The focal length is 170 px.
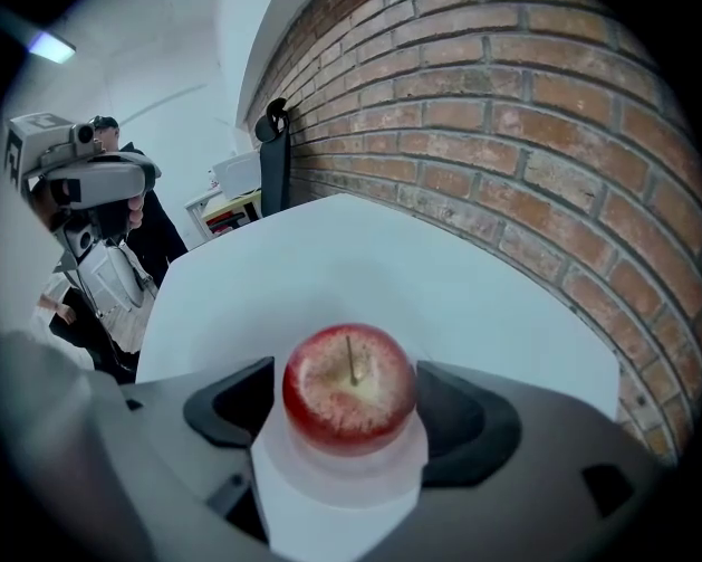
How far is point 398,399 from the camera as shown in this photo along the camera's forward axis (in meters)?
0.067

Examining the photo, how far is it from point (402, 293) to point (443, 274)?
78 millimetres

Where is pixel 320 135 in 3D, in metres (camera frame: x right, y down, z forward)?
(-0.107, -0.535, 0.501)

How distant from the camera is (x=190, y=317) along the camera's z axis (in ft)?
0.683

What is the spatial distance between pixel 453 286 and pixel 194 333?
0.385 meters

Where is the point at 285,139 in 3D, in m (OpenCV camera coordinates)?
(-0.241, -0.529, 0.491)

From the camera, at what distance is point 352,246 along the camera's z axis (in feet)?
1.009

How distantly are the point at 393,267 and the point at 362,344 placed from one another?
0.196 m

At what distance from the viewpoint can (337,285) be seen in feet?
0.786

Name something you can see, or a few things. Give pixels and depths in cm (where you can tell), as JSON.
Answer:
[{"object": "small white plate", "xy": [342, 477]}, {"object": "brick wall", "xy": [531, 142]}, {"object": "red apple", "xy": [351, 388], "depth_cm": 6.7}, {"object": "person", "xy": [160, 226]}]

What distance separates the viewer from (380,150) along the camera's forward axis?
1.154ft

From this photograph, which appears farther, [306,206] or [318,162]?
[318,162]

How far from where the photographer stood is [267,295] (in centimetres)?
23.4

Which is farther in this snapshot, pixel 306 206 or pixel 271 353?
pixel 306 206

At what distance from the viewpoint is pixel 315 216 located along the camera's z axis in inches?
16.74

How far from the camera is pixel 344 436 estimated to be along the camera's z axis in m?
0.056

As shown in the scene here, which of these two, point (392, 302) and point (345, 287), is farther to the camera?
point (345, 287)

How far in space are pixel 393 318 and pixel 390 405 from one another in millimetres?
133
